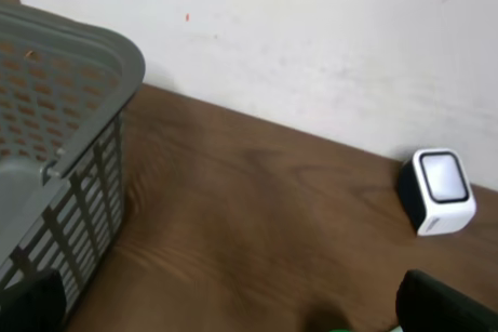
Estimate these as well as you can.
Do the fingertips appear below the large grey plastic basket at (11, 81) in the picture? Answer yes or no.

Yes.

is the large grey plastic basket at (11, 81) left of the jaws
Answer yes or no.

Yes.

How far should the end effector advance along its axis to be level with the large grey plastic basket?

About 33.8 cm along the axis.

